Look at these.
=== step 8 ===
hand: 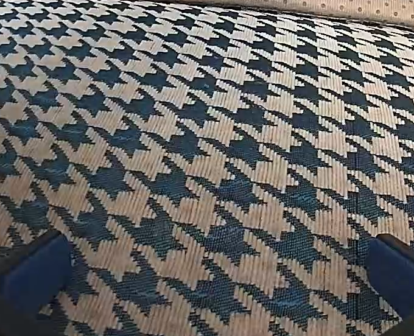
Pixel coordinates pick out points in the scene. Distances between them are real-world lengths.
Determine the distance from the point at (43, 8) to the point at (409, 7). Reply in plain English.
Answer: About 0.267 m apart.
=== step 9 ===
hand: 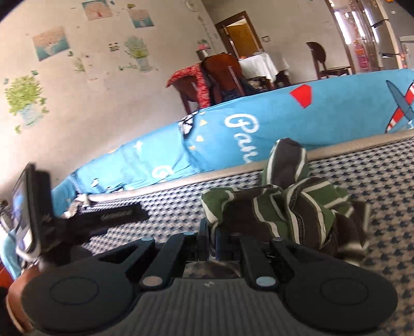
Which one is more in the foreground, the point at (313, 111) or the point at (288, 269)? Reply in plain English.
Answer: Closer: the point at (288, 269)
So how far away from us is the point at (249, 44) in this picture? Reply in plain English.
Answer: I'd estimate 3.383 m.
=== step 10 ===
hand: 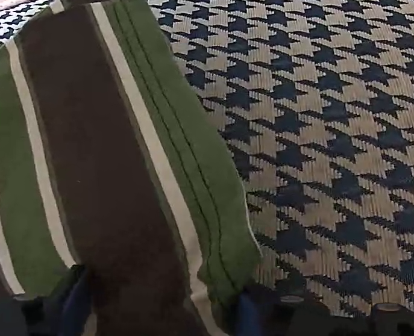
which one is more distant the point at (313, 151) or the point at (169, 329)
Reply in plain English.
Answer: That's the point at (313, 151).
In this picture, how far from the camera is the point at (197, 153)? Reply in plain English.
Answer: Close to 0.173 m.
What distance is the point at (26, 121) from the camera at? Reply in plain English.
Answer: That's 0.194 m.
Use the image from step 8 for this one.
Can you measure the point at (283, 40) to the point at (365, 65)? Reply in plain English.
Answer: Roughly 0.051 m.
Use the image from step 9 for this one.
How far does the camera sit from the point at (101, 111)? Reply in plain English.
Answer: I'd say 1.383 m.
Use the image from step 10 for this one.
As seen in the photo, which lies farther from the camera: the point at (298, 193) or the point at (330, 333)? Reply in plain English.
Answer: The point at (298, 193) is more distant.
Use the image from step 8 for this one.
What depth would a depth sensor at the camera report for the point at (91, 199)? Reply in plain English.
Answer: The depth is 0.170 m.
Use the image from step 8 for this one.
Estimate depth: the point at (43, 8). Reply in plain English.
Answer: I'd estimate 0.294 m.
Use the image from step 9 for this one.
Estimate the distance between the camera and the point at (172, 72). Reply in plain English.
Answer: The point at (172, 72) sits about 1.963 m away.
